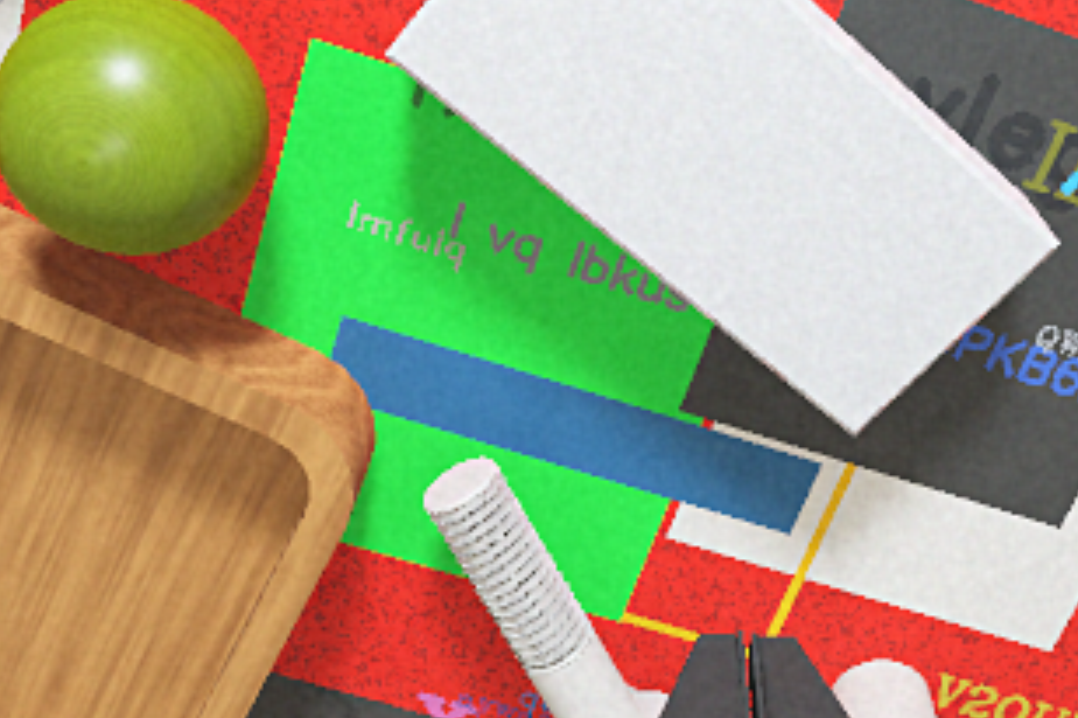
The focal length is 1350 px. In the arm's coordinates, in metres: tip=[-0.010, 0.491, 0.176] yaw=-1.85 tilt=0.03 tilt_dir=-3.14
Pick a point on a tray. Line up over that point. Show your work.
Tray: at (1, 541)
Going straight down, the gripper lands at: (710, 264)
Offset right in the picture ≈ -0.140 m
Offset up in the picture ≈ -0.073 m
Picture right, in the arm's axes = (cos(yaw), sin(yaw)) = (cos(-1.85), sin(-1.85)) = (-0.276, -0.961)
Picture up, in the arm's axes = (-sin(yaw), cos(yaw)) = (0.961, -0.276)
Move = offset right · picture right + offset up · picture up = -0.140 · (-0.276, -0.961) + (-0.073) · (0.961, -0.276) = (-0.032, 0.155) m
Target = tip + move = (-0.010, 0.491) + (-0.032, 0.155) = (-0.042, 0.646) m
Distance to move = √((-0.032)² + 0.155²) = 0.158 m
Lined up already (within 0.02 m)? 0.158 ≥ 0.02, so no
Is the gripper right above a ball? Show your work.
Ball: at (127, 120)
Going straight down, the gripper lands at: (710, 264)
Offset right in the picture ≈ -0.088 m
Offset up in the picture ≈ 0.028 m
Picture right, in the arm's axes = (cos(yaw), sin(yaw)) = (cos(-1.85), sin(-1.85)) = (-0.276, -0.961)
Picture up, in the arm's axes = (-sin(yaw), cos(yaw)) = (0.961, -0.276)
Move = offset right · picture right + offset up · picture up = -0.088 · (-0.276, -0.961) + 0.028 · (0.961, -0.276) = (0.051, 0.077) m
Target = tip + move = (-0.010, 0.491) + (0.051, 0.077) = (0.041, 0.568) m
Distance to move = √(0.051² + 0.077²) = 0.092 m
Lined up (within 0.02 m)? 0.092 ≥ 0.02, so no
